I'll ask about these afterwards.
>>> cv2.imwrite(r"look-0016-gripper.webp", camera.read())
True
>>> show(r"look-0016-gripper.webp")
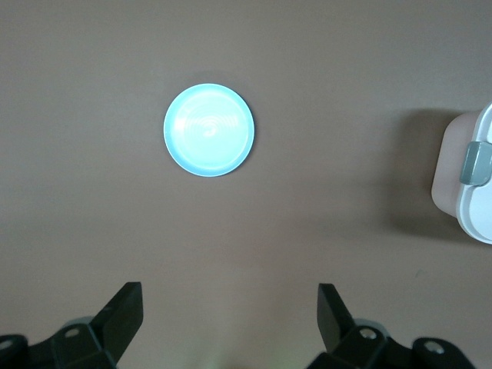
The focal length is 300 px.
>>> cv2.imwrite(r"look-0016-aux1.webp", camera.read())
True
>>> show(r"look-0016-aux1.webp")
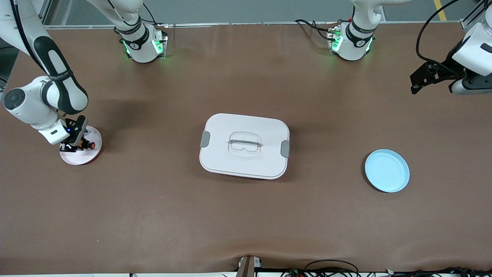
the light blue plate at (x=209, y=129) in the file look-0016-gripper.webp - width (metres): 0.187
